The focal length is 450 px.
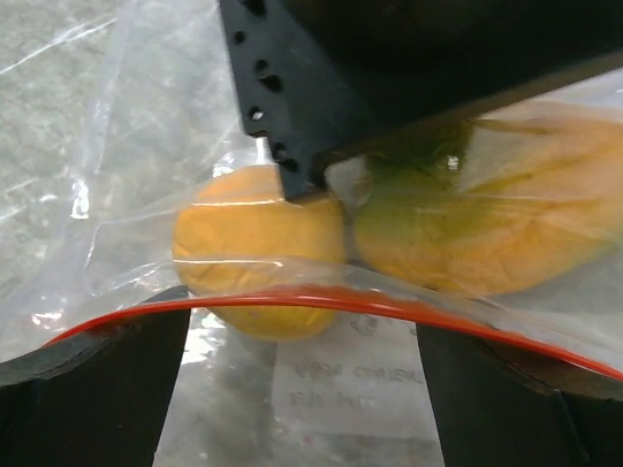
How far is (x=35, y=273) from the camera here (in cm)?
20.4

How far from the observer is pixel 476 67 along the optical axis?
0.270ft

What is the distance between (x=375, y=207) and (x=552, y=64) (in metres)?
0.087

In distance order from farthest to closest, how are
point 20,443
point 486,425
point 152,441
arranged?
point 152,441
point 486,425
point 20,443

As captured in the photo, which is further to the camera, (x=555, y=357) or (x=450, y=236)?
(x=450, y=236)

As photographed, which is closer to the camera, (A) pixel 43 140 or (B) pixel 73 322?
(B) pixel 73 322

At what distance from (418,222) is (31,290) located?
6.76 inches

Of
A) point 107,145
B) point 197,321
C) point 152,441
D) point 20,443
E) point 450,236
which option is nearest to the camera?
point 20,443

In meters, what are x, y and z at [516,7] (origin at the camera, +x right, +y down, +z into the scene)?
(0.035, -0.038, 0.076)

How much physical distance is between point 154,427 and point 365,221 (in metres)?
0.092

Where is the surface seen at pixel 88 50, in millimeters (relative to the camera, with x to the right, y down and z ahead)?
(-114, -93, 232)

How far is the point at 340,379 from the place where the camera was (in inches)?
6.96

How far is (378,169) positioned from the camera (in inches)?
6.33

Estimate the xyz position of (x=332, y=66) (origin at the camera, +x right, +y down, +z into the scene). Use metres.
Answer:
(0.004, -0.035, 0.094)

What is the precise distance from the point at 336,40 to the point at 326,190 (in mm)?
33

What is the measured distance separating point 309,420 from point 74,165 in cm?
15.9

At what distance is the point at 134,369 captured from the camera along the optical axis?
106 millimetres

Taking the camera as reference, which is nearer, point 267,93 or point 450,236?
point 267,93

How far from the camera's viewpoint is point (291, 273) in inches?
5.96

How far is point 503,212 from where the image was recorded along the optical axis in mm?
148

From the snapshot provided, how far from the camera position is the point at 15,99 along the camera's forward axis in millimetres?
230

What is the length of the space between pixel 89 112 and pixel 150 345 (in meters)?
0.154

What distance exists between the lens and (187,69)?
0.727ft
